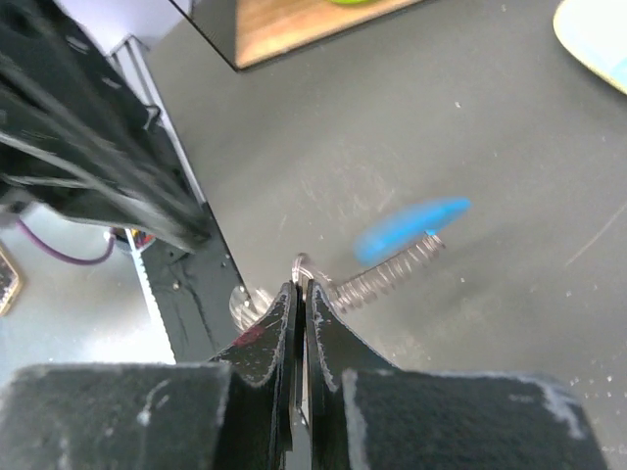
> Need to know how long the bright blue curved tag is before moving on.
approximately 112 mm
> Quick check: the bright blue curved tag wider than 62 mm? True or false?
false
